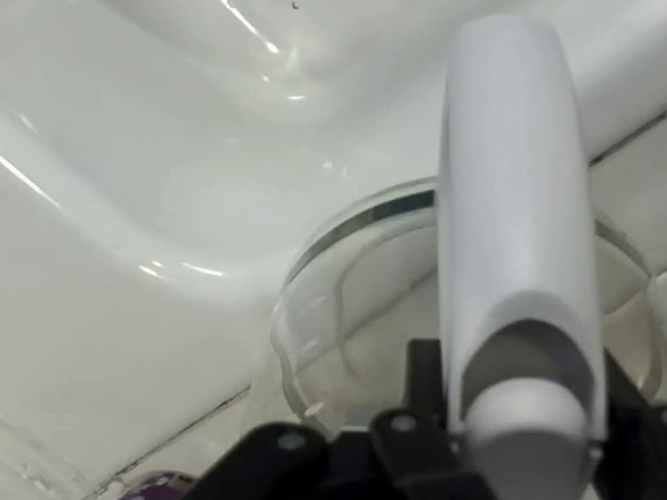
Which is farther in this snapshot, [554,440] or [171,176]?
[171,176]

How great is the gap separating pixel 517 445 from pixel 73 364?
0.26 m

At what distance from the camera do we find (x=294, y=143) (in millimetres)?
438

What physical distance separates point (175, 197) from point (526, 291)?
0.792 feet

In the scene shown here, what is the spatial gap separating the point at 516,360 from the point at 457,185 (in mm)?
40

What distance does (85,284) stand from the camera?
12.80 inches

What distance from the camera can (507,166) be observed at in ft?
0.49

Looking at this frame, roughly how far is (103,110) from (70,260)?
78 mm

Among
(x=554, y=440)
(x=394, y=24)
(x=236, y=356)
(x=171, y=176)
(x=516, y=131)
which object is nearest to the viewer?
(x=554, y=440)

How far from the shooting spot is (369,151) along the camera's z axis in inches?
15.64

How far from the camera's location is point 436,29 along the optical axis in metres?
0.42

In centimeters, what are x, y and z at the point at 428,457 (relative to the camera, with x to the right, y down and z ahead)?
(1.5, 3.2, 11.3)

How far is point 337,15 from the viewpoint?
0.44 metres

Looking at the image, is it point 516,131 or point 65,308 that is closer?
point 516,131

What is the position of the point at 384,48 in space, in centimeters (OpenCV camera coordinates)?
(3.0, -11.6, 44.1)

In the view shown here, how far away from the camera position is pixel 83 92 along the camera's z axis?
35.6cm

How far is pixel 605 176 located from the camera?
273mm
